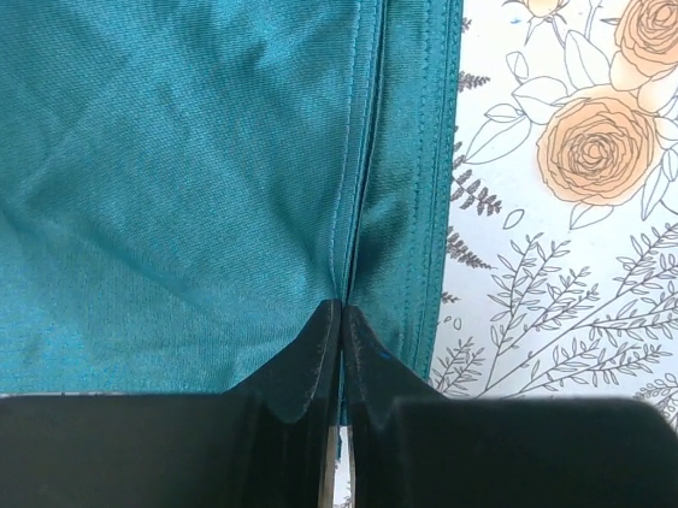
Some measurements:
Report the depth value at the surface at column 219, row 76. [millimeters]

165 mm

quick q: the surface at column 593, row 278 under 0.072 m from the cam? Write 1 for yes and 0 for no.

0

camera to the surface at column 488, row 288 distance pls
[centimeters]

18.1 cm

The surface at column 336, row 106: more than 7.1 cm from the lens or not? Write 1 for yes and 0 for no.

1

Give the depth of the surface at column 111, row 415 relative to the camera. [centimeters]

3.3 cm

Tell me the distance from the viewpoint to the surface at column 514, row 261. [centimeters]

17.6 cm

